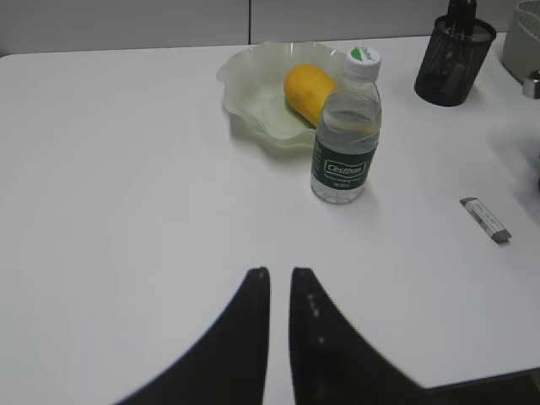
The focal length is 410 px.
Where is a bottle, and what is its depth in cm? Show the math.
Location: (349, 121)
Edges: (319, 117), (379, 132)
Size in the image = sqrt((379 - 319)^2 + (132 - 117)^2) = 62 px
Actual size: about 5.9 cm
Depth = focal length * actual size / size in the image = 410 * 5.9 / 62 = 39.0 cm
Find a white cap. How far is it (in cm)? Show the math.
Location: (363, 61)
Edges: (344, 62), (379, 65)
Size in the image = sqrt((379 - 344)^2 + (65 - 62)^2) = 35 px
Actual size: about 3.0 cm
Depth = focal length * actual size / size in the image = 410 * 3.0 / 35 = 35.1 cm
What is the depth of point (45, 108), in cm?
55.6
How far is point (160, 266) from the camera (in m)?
0.401
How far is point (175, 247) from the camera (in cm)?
41.6
